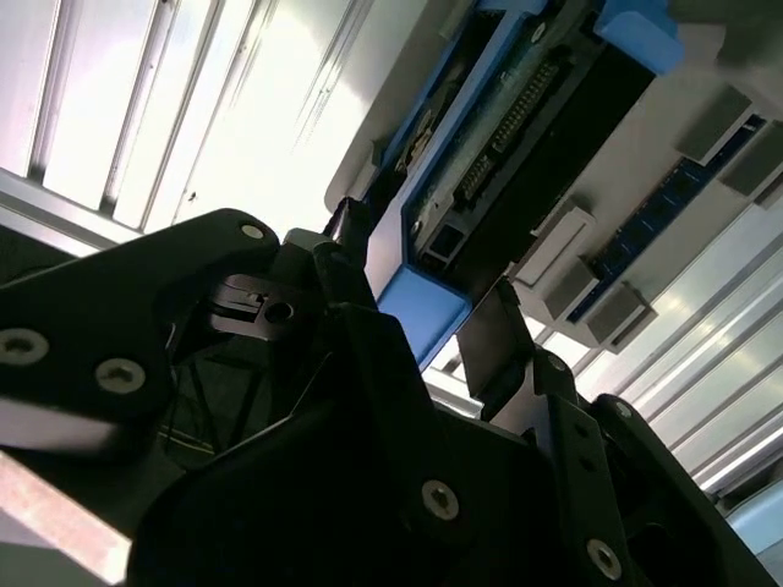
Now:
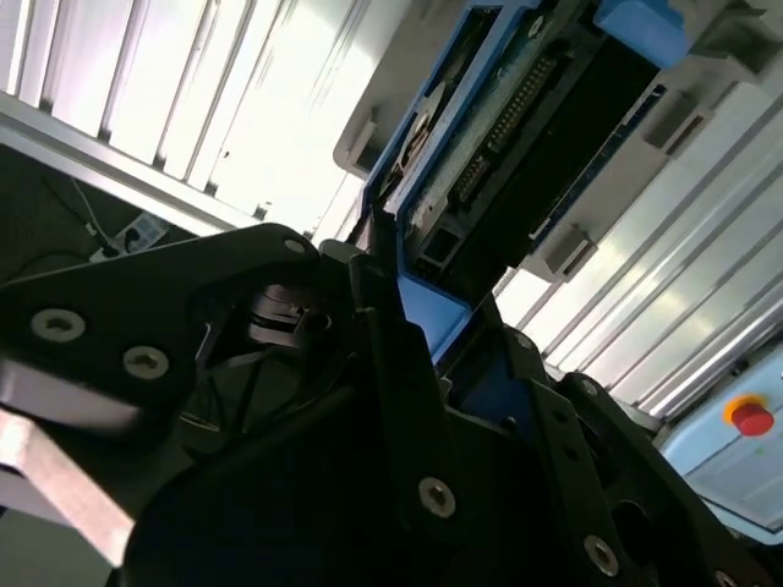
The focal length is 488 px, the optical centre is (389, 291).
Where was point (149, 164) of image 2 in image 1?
[95, 210]
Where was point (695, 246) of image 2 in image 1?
[771, 305]
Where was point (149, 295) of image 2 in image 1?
on the gripper
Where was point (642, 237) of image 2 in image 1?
[707, 295]
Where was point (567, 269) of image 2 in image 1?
[615, 340]
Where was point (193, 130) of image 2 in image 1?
[149, 167]
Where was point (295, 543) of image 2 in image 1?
on the gripper
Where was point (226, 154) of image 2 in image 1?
[192, 196]
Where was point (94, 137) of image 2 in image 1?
[23, 177]
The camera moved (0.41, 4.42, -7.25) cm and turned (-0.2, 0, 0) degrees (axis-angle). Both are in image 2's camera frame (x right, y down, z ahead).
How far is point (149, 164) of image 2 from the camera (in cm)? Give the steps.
Match in image 1: (95, 210)
Lens distortion: small
Corrected for the turn = (95, 210) rotated by (0.2, 0, 0) degrees = (95, 208)
Parallax in x = 95 - 149 = -54 px
Pixels from centre = 95 - 389 = -294 px
Depth = (focal length * move right - pixels from centre * move ahead) / parallax = (488 * 0.41 - (-294) * (-7.25)) / (-54) = (200.08 - 2131.5) / (-54) = -1931.42 / (-54) = 35.8 cm
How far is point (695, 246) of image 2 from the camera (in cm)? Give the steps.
Match in image 1: (771, 305)
Lens distortion: small
Corrected for the turn = (771, 305) rotated by (0.2, 0, 0) degrees = (771, 303)
Parallax in x = 771 - 695 = 76 px
Pixels from centre = 771 - 389 = 382 px
Depth = (focal length * move right - pixels from centre * move ahead) / parallax = (488 * 0.41 - 382 * (-7.25)) / 76 = (200.08 - (-2769.5)) / 76 = 2969.58 / 76 = 39.1 cm
